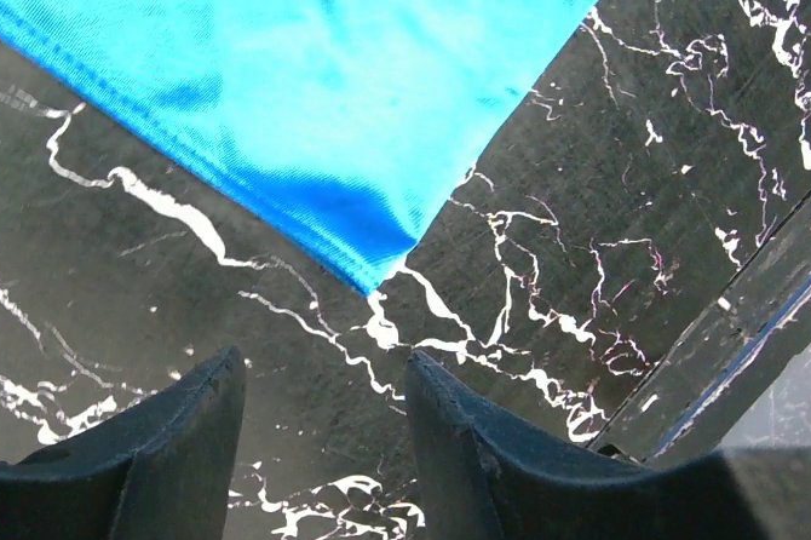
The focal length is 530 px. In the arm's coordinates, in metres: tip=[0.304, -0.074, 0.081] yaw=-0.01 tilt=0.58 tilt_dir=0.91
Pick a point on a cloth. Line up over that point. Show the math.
Cloth: pixel (327, 103)
Spot straight below the gripper: (262, 275)
Error right in the picture ≈ 0.025 m
Error up in the picture ≈ 0.063 m
Picture right, in the arm's axes = (cos(yaw), sin(yaw)) = (cos(-0.01), sin(-0.01)) = (1.000, -0.010)
Picture up, in the arm's axes = (-sin(yaw), cos(yaw)) = (0.010, 1.000)
Move = error right × picture right + error up × picture up = 0.025 × (1.000, -0.010) + 0.063 × (0.010, 1.000) = (0.026, 0.063) m
Target = tip + move = (0.304, -0.074) + (0.026, 0.063) = (0.330, -0.011) m
Distance to move = √(0.026² + 0.063²) = 0.068 m
Lined up before the move (within 0.02 m)? 0.068 ≥ 0.02, so no
